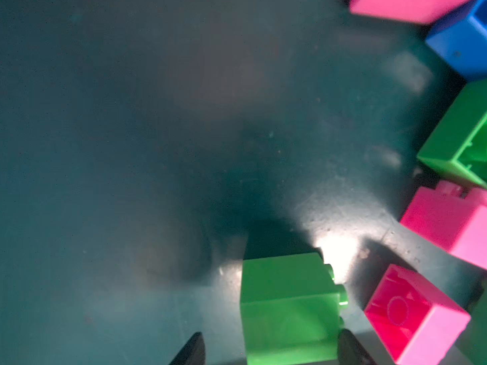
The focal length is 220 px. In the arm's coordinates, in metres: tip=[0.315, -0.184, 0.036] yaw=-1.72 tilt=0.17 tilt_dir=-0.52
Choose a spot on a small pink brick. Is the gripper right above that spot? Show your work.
Small pink brick: pixel (418, 321)
Where the gripper would land: (270, 333)
Offset right in the image: about 0.063 m
Offset up in the image: about 0.003 m
Image right, in the arm's axes = (cos(yaw), sin(yaw)) = (cos(-1.72), sin(-1.72)) = (-0.149, -0.989)
Image up, in the arm's axes = (-sin(yaw), cos(yaw)) = (0.989, -0.149)
Move = offset right * image right + offset up * image up = 0.063 * (-0.149, -0.989) + 0.003 * (0.989, -0.149) = (-0.006, -0.063) m
Goal = tip + move = (0.315, -0.184) + (-0.006, -0.063) = (0.309, -0.247) m
Distance to move = sqrt((-0.006)^2 + (-0.063)^2) = 0.063 m
Lined up (within 0.02 m)? 0.063 >= 0.02, so no
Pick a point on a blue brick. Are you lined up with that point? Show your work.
Blue brick: pixel (483, 37)
Where the gripper would land: (270, 333)
Offset right in the image: about 0.067 m
Offset up in the image: about 0.102 m
Image right, in the arm's axes = (cos(yaw), sin(yaw)) = (cos(-1.72), sin(-1.72)) = (-0.149, -0.989)
Image up, in the arm's axes = (-sin(yaw), cos(yaw)) = (0.989, -0.149)
Move = offset right * image right + offset up * image up = 0.067 * (-0.149, -0.989) + 0.102 * (0.989, -0.149) = (0.091, -0.081) m
Goal = tip + move = (0.315, -0.184) + (0.091, -0.081) = (0.406, -0.265) m
Distance to move = sqrt(0.091^2 + (-0.081)^2) = 0.122 m
Lined up (within 0.02 m)? 0.122 >= 0.02, so no
